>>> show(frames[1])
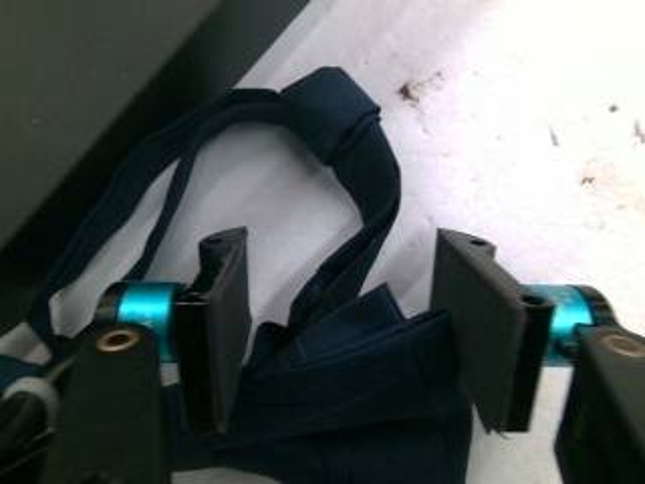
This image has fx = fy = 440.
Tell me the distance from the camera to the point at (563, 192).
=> That's 114mm.
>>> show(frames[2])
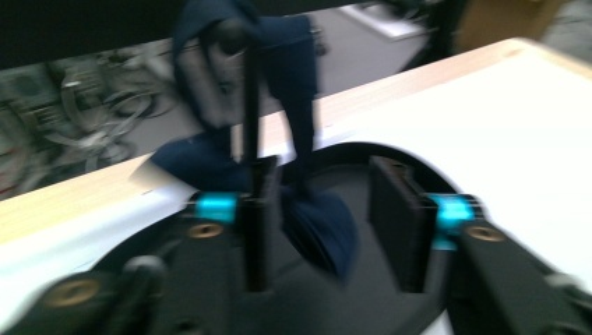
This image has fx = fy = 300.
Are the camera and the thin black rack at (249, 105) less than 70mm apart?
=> No
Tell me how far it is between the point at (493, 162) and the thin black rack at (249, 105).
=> Close to 307mm.
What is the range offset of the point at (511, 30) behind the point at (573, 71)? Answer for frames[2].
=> I'd say 1202mm.
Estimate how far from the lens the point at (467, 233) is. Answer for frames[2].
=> Roughly 68mm from the viewpoint.
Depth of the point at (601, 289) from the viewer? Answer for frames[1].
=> I'd say 111mm.
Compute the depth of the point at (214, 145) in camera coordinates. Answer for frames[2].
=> It's 116mm away.
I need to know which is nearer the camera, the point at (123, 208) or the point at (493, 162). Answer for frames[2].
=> The point at (123, 208), by the look of it.
